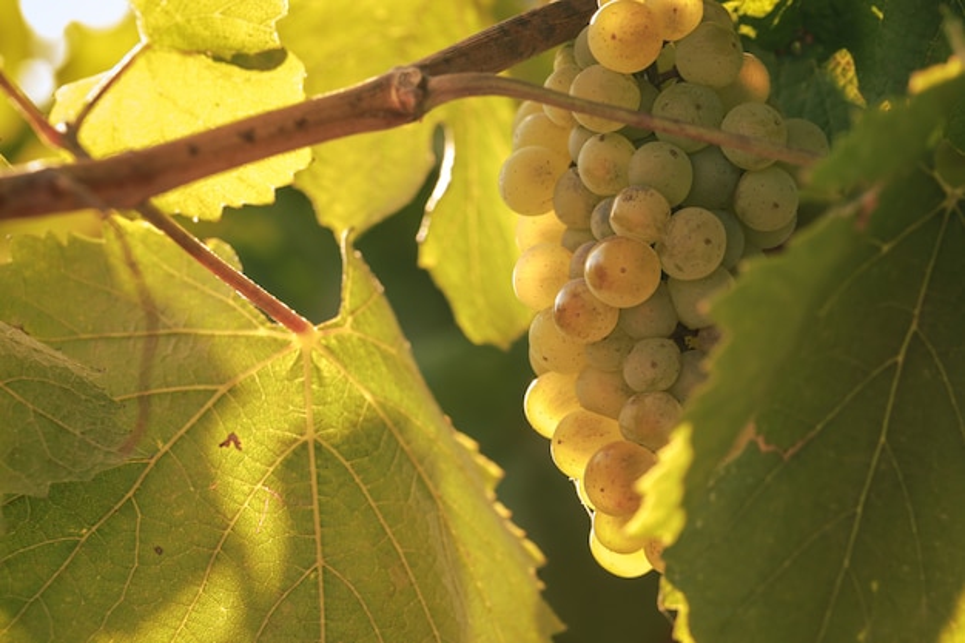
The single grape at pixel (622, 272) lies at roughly 31.7 cm from the camera.
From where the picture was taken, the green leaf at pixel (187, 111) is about 38.7 cm away.
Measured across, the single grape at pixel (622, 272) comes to 1.3 cm.
